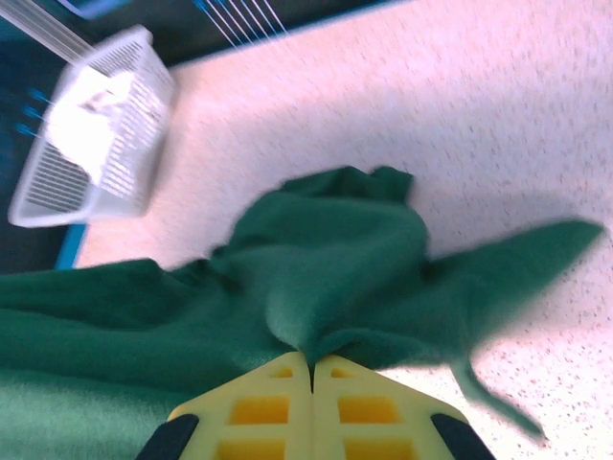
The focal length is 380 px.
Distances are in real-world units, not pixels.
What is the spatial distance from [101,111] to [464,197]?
2.108 ft

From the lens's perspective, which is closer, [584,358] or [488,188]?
[584,358]

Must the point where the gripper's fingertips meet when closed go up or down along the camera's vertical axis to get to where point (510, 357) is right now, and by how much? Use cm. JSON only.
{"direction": "down", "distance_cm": 7.3}

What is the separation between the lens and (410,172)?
16.66 inches

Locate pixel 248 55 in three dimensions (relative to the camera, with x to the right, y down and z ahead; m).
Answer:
(-0.102, -0.307, 0.640)

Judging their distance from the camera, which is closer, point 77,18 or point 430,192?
point 430,192

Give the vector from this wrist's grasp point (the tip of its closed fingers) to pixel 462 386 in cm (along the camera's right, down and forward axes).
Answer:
(13.4, 10.0, 23.5)

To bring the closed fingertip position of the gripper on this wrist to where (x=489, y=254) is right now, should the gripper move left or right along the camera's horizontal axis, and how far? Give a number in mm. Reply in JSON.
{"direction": "right", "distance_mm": 157}

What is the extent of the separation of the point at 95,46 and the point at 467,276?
0.83 metres

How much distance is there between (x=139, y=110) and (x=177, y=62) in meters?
0.18

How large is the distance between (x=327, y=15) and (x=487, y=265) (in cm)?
47.7

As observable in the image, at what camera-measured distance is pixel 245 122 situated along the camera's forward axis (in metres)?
0.59

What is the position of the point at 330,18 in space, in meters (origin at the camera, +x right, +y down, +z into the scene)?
(0.036, -0.335, 0.580)

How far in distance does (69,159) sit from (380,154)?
606mm

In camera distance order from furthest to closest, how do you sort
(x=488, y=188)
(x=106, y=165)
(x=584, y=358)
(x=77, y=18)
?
(x=77, y=18) > (x=106, y=165) > (x=488, y=188) > (x=584, y=358)

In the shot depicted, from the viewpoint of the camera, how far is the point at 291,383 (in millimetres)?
74

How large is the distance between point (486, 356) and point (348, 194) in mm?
208

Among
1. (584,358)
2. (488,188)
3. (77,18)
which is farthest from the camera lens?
(77,18)

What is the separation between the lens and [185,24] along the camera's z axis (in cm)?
65.6

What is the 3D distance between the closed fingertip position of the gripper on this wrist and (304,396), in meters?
0.03

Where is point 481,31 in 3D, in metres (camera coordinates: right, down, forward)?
(0.204, -0.239, 0.438)

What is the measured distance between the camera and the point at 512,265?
310 mm

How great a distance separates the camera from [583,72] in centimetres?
36.7

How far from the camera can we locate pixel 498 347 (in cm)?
32.8

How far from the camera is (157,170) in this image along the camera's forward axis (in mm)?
660

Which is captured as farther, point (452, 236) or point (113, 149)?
point (113, 149)

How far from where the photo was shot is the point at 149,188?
65.3cm
